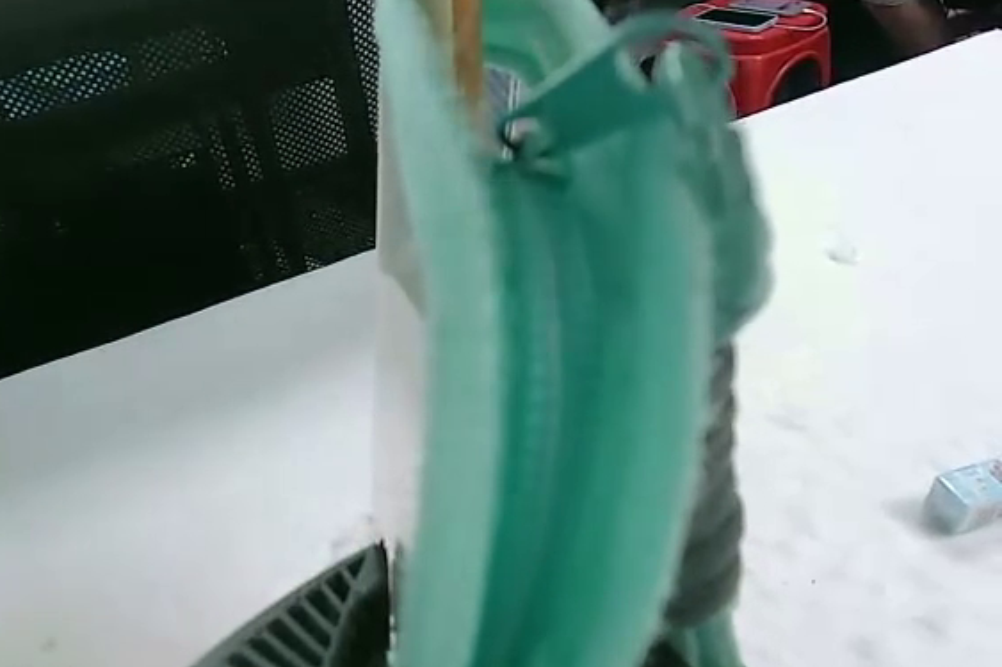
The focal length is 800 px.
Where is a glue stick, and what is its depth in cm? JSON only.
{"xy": [965, 497], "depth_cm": 28.1}
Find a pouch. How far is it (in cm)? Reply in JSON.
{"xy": [559, 427], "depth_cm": 9.0}
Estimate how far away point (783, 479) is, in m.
0.314
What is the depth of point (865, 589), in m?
0.274
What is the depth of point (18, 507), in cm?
35.5
